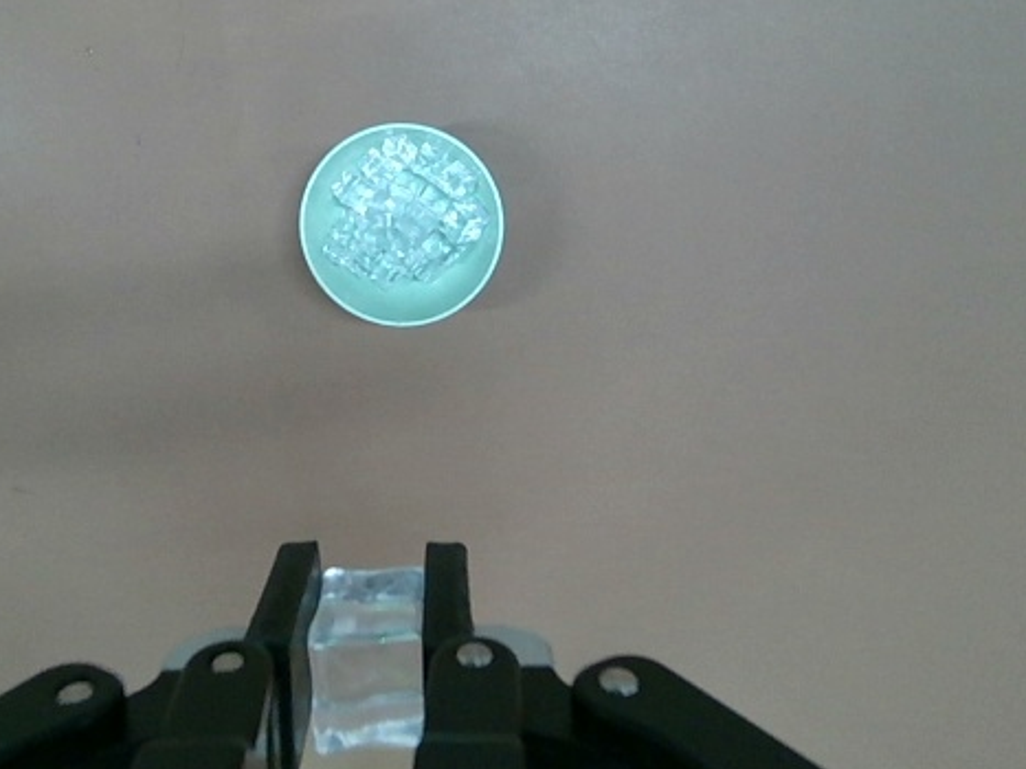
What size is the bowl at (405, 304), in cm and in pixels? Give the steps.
Actual span ≈ 13.8 cm
Edges: (299, 225), (502, 225)
Apparent span = 502 - 299 = 203 px
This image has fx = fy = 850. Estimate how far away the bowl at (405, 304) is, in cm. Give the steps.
Distance = focal length · actual span / apparent span = 850 · 13.8 / 203 = 57.8 cm
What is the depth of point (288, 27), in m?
0.597
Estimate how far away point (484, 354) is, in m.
0.633
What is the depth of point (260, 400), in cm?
64.8
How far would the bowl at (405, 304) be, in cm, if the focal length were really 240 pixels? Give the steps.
Distance = focal length · actual span / apparent span = 240 · 13.8 / 203 = 16.3 cm
